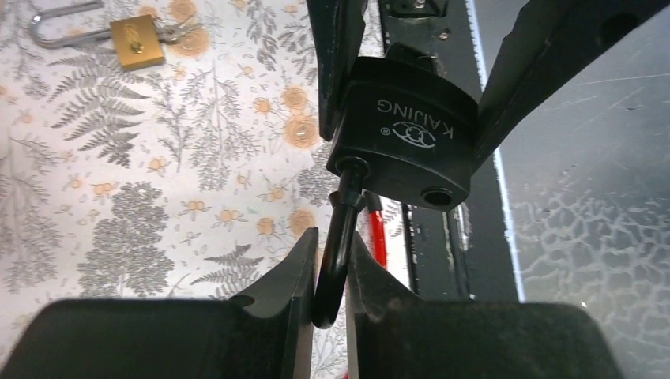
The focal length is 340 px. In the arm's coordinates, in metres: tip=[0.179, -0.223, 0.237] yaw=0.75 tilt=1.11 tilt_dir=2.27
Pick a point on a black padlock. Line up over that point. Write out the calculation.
Black padlock: at (405, 121)
Going straight down, the gripper lands at: (331, 235)
Gap right in the picture ~ 0.023 m
Gap up in the picture ~ 0.036 m
Picture right, in the arm's axes = (cos(yaw), sin(yaw)) = (cos(0.75), sin(0.75)) = (0.732, 0.682)
Picture up, in the arm's axes = (-sin(yaw), cos(yaw)) = (-0.682, 0.732)
Move = gap right * picture right + gap up * picture up = 0.023 * (0.732, 0.682) + 0.036 * (-0.682, 0.732) = (-0.008, 0.042) m
Target = tip + move = (0.179, -0.223) + (-0.008, 0.042) = (0.171, -0.181) m
Length of the move = sqrt((-0.008)**2 + 0.042**2) = 0.043 m
Lined up before moving (within 0.02 m)? 0.043 >= 0.02, so no
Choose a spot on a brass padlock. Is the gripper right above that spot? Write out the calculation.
Brass padlock: at (141, 54)
Going straight down, the gripper lands at: (331, 235)
Gap right in the picture ~ -0.194 m
Gap up in the picture ~ 0.217 m
Picture right, in the arm's axes = (cos(yaw), sin(yaw)) = (cos(0.75), sin(0.75)) = (0.732, 0.682)
Picture up, in the arm's axes = (-sin(yaw), cos(yaw)) = (-0.682, 0.732)
Move = gap right * picture right + gap up * picture up = -0.194 * (0.732, 0.682) + 0.217 * (-0.682, 0.732) = (-0.290, 0.027) m
Target = tip + move = (0.179, -0.223) + (-0.290, 0.027) = (-0.111, -0.196) m
Length of the move = sqrt((-0.290)**2 + 0.027**2) = 0.291 m
Lined up (within 0.02 m)? 0.291 >= 0.02, so no
